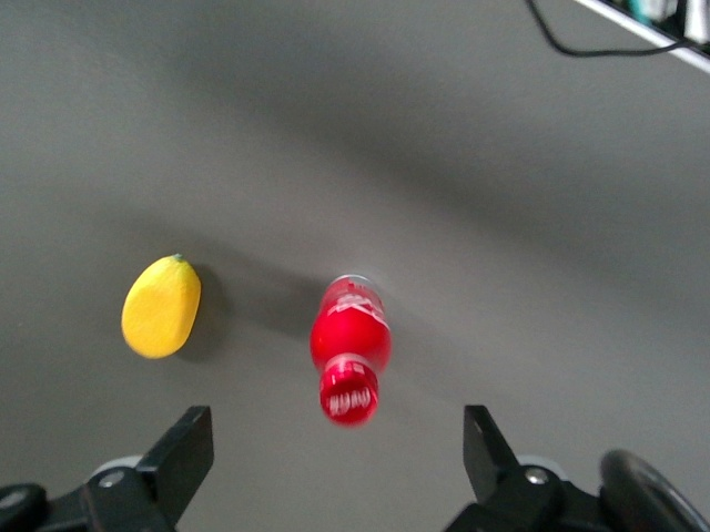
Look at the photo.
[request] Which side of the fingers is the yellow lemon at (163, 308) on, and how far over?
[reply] 13.8 centimeters to the left
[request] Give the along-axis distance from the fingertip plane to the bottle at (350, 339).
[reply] 8.0 centimeters
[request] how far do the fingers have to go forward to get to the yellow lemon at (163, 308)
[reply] 16.4 centimeters
